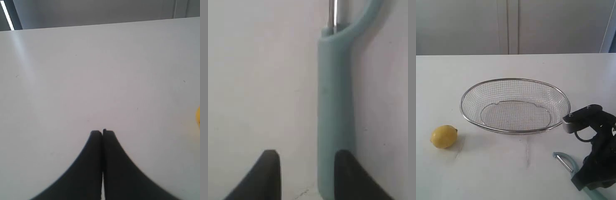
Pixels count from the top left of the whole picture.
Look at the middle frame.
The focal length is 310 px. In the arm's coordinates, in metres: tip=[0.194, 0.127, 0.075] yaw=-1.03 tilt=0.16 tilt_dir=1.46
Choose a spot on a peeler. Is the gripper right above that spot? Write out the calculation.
Peeler: pixel (335, 105)
Where the gripper would land: (317, 136)
Error right in the image ≈ 0.010 m
Error up in the image ≈ 0.020 m
Image right, in the arm's axes = (cos(yaw), sin(yaw)) = (cos(-1.03), sin(-1.03)) = (0.515, -0.857)
Image up, in the arm's axes = (-sin(yaw), cos(yaw)) = (0.857, 0.515)
Move = error right · image right + error up · image up = 0.010 · (0.515, -0.857) + 0.020 · (0.857, 0.515) = (0.022, 0.002) m
New position = tip + move = (0.194, 0.127) + (0.022, 0.002) = (0.216, 0.129) m
Distance to move = √(0.022² + 0.002²) = 0.022 m
Lined up (within 0.02 m)? 0.022 ≥ 0.02, so no
